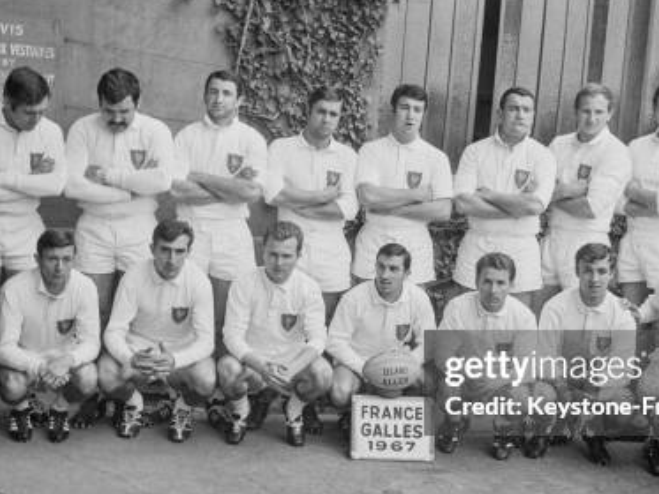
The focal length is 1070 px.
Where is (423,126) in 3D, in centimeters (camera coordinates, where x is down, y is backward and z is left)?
(-86, -759, -66)

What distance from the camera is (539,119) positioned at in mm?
7891

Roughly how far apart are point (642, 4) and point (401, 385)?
4.06 metres

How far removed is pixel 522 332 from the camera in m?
5.78

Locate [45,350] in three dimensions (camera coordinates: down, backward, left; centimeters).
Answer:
(55, -563, 150)

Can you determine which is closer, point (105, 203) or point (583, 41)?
point (105, 203)

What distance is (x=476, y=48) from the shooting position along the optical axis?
7.68 m

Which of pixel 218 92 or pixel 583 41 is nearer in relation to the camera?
pixel 218 92

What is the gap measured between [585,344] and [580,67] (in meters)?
2.88

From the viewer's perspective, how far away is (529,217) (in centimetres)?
626

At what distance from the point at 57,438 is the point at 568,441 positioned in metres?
2.82

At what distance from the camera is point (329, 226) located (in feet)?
20.3

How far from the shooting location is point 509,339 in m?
5.77

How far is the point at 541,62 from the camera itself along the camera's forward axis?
7848 mm

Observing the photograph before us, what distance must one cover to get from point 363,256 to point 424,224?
41 centimetres

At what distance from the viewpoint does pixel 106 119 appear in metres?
5.93

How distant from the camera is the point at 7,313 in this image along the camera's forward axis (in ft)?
18.1

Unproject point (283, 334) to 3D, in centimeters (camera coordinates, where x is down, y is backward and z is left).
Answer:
(48, -587, 25)

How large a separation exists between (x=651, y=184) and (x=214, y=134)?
2636 millimetres

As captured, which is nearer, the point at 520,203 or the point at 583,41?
the point at 520,203

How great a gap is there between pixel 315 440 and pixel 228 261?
44.4 inches
